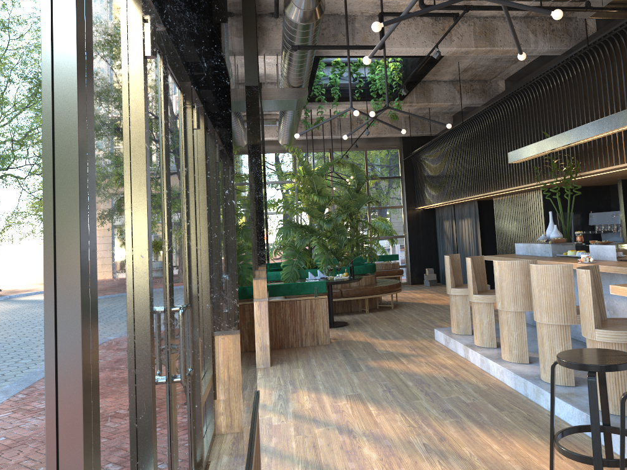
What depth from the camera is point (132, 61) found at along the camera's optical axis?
1540mm

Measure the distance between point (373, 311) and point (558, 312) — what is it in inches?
239

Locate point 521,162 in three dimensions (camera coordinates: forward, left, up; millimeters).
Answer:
(8337, -3263, 1121)

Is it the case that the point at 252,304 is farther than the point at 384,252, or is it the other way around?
the point at 384,252

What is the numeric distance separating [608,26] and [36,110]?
7304 mm

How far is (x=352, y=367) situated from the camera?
20.2ft

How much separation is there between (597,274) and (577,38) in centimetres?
506

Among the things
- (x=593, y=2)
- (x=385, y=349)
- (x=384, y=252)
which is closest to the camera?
(x=593, y=2)

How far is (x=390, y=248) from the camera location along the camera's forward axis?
1496 centimetres

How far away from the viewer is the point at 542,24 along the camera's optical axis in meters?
7.52

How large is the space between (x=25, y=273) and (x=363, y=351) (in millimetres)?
5930

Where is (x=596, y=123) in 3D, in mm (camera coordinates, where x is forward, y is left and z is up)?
(5260, -2848, 1120)

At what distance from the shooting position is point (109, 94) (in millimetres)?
1535

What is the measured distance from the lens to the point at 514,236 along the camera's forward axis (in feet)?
32.5

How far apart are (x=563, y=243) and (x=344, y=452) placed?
408cm

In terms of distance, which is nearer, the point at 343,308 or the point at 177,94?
the point at 177,94

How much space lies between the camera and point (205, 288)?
155cm

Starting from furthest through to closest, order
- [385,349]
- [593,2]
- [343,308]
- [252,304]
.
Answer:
[343,308] > [385,349] > [593,2] > [252,304]

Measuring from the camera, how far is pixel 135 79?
154cm

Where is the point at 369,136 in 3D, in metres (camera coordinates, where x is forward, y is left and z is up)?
(14.26, -1.47, 2.57)

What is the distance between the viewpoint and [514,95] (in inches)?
321

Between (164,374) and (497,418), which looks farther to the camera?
(497,418)

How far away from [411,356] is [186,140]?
5419mm
